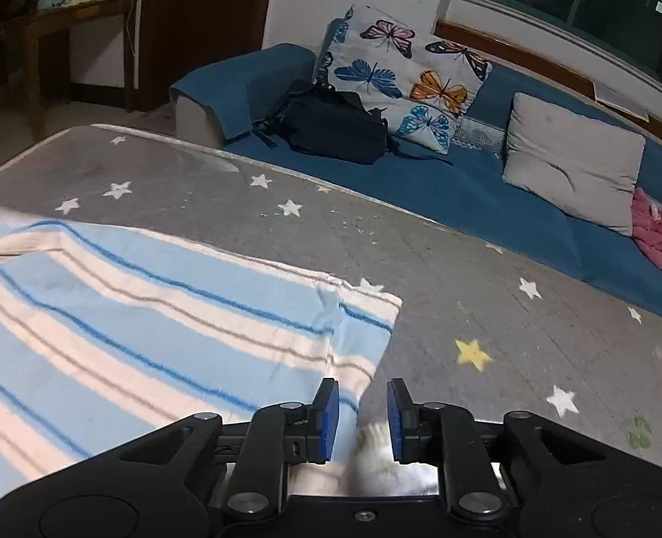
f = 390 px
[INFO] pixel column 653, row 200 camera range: 1.257 metres
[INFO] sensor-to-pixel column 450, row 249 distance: 0.335 metres
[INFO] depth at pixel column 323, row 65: 1.419 metres
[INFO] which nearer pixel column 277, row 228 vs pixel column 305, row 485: pixel column 305, row 485
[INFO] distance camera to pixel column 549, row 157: 1.274 metres
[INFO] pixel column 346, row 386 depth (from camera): 0.208 metres
